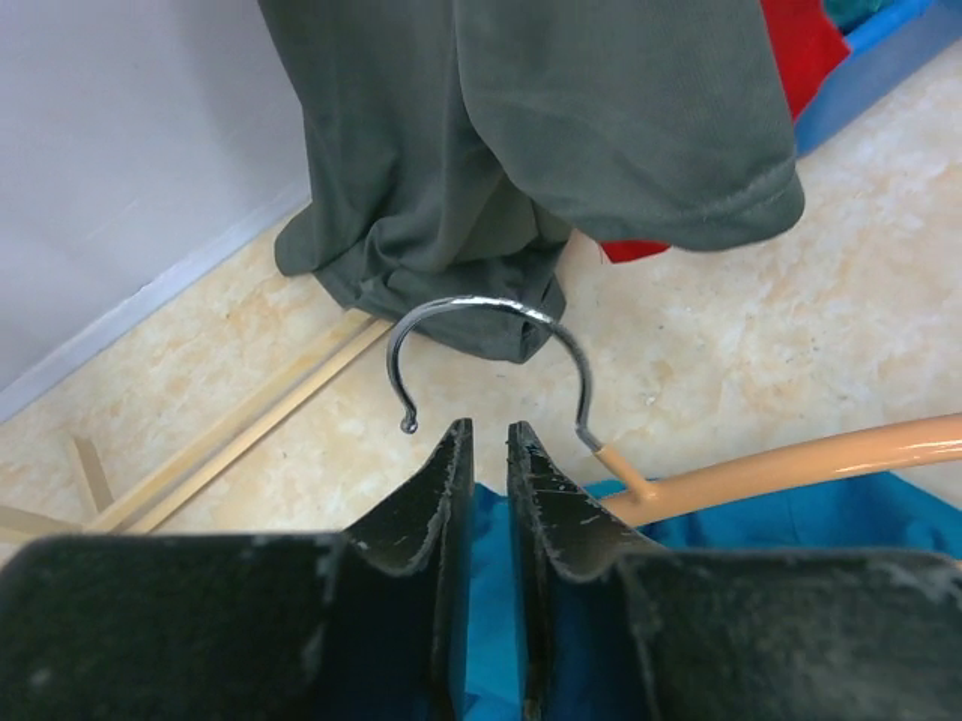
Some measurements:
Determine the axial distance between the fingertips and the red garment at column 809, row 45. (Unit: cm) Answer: 18.6 cm
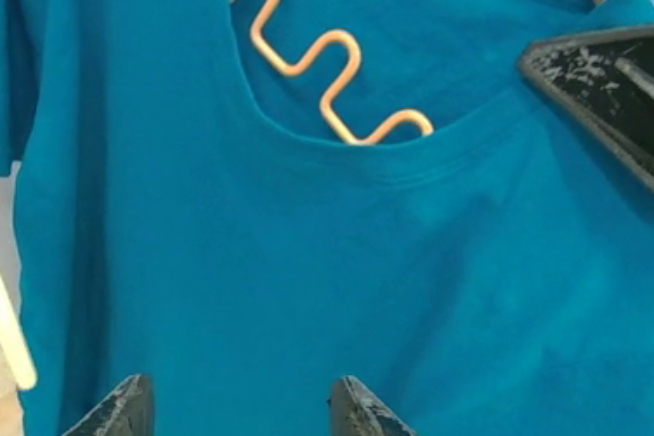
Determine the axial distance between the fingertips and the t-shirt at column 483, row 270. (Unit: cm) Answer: 12.4 cm
